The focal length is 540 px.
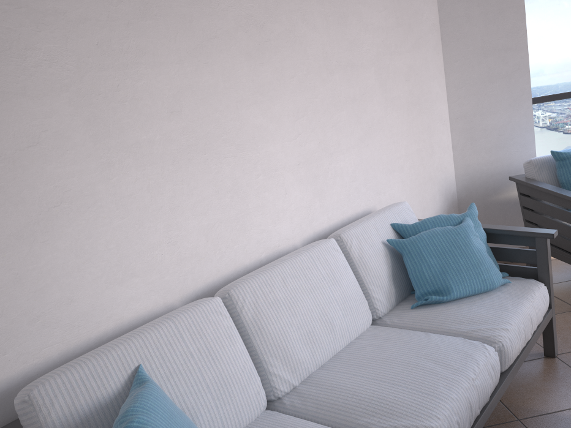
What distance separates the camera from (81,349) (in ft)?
5.12

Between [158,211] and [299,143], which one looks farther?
[299,143]

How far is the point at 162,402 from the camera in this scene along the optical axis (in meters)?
1.31

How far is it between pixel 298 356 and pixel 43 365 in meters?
0.79

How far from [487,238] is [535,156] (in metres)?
1.46

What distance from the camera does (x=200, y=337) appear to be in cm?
162

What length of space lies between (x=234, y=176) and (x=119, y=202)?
51 cm

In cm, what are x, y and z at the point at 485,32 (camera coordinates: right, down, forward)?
(131, -119, 355)

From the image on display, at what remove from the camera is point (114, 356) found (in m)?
1.42

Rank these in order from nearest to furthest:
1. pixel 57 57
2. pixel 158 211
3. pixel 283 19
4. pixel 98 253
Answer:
pixel 57 57
pixel 98 253
pixel 158 211
pixel 283 19

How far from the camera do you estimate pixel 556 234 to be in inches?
95.0

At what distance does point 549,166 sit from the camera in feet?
11.1

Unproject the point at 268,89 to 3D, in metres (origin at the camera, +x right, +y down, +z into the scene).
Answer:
(-0.07, -0.50, 2.19)

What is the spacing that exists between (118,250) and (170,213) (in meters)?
0.23

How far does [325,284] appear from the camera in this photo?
2.06 m

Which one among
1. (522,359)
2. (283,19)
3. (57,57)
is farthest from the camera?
(283,19)

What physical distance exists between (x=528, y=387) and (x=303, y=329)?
1.11 m

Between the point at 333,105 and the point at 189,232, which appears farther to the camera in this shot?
the point at 333,105

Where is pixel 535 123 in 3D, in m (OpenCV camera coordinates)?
(1.87, -0.68, 4.06)

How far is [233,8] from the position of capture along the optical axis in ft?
6.69

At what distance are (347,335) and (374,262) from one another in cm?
40

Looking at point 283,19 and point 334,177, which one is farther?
point 334,177

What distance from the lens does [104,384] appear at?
1.37 metres
